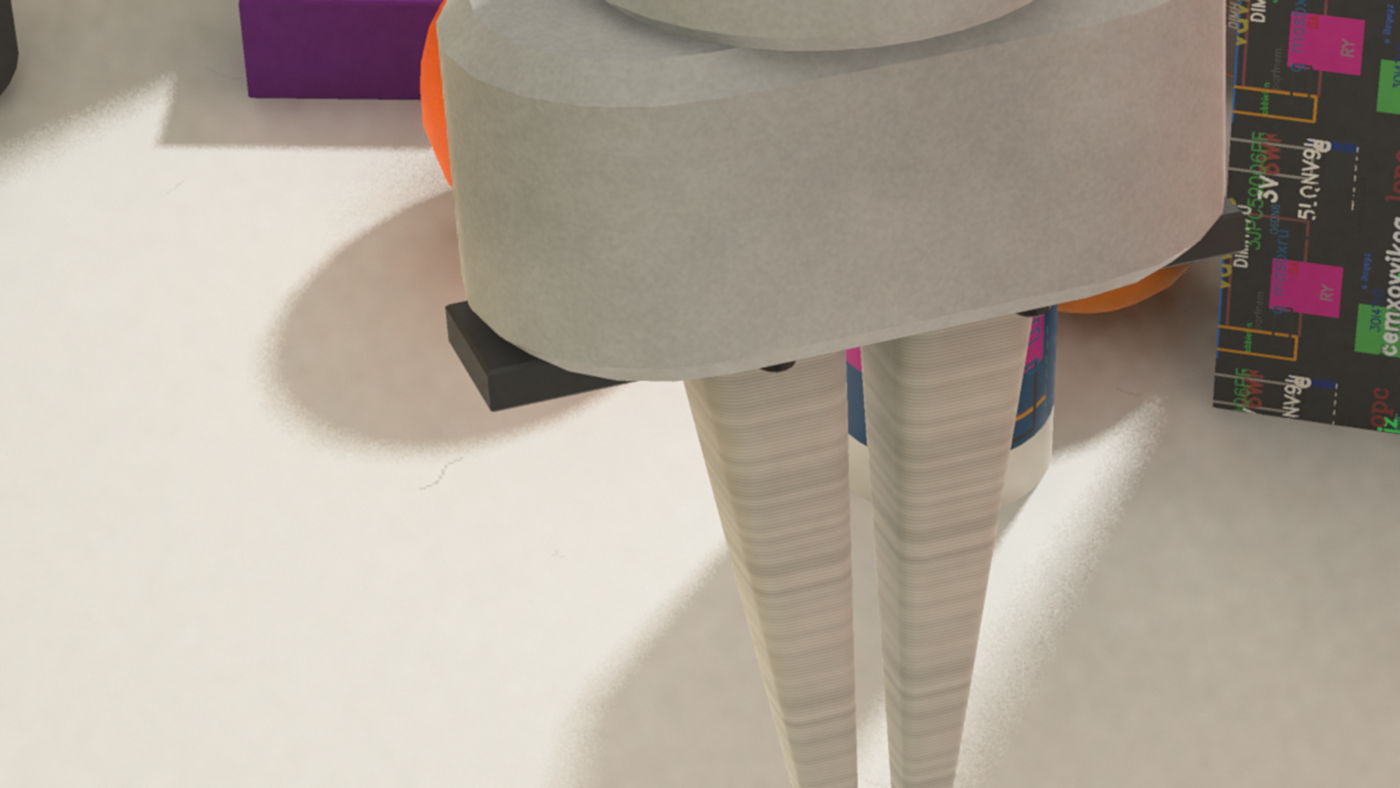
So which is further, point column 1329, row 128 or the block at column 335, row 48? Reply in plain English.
It's the block at column 335, row 48.
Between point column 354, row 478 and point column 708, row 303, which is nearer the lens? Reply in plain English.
Going with point column 708, row 303.
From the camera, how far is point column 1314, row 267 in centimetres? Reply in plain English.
Somewhere near 89.8 centimeters.
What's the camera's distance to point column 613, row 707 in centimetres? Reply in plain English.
The depth is 85.6 centimeters.
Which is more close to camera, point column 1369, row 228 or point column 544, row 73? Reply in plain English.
Point column 544, row 73 sits closer.
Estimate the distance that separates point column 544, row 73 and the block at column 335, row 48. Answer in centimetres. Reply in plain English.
Just about 53.5 centimeters.
